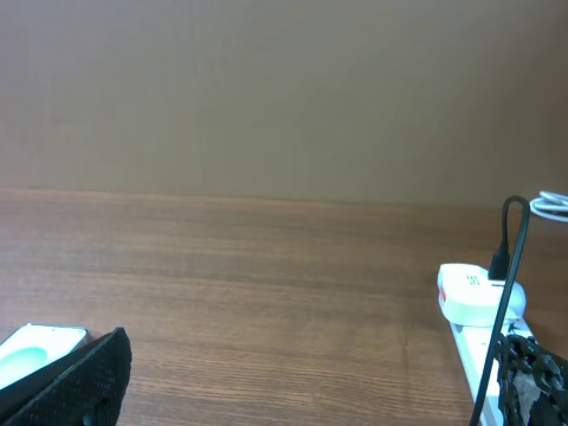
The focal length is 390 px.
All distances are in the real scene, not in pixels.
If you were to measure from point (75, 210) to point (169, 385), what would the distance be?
410 millimetres

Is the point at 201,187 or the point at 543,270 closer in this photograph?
the point at 543,270

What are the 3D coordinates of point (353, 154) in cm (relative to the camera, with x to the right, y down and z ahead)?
(11.1, -9.3, 60.1)

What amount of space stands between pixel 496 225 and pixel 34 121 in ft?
2.454

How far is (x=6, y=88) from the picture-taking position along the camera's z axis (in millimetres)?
634

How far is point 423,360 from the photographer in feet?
1.070

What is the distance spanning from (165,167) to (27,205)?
21.8cm

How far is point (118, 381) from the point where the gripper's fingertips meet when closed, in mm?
46

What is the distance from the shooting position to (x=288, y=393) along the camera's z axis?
30.3 cm

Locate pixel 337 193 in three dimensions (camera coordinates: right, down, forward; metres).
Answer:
(0.091, -0.032, 0.632)

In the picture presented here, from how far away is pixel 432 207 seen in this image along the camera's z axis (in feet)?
2.003

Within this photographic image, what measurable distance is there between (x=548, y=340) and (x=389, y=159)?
0.338m

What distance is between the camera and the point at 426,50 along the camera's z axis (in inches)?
20.47

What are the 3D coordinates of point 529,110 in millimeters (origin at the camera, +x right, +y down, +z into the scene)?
(363, -151, 534)

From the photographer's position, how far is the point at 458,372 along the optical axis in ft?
1.025

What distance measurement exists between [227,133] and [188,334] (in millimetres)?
344

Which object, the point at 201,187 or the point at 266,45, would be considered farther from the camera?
the point at 201,187

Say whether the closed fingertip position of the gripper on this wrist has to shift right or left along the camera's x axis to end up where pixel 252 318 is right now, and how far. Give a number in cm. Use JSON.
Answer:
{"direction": "left", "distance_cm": 3.8}

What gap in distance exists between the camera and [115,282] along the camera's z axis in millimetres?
446

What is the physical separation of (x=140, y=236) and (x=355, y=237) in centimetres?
29.5

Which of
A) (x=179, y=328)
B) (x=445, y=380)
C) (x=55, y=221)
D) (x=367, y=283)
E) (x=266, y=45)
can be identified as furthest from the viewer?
(x=55, y=221)

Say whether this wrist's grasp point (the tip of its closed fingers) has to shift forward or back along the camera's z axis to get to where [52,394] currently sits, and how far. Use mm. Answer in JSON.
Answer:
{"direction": "back", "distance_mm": 24}

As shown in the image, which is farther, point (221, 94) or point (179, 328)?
point (221, 94)

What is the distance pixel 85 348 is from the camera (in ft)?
0.273

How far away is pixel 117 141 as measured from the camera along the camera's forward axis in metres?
0.647

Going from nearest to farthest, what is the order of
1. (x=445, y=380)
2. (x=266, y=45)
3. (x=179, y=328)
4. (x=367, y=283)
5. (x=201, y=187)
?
(x=445, y=380) < (x=179, y=328) < (x=367, y=283) < (x=266, y=45) < (x=201, y=187)

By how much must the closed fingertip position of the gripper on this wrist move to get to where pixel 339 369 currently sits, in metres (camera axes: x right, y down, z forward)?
(0.039, 0.098, 0.226)
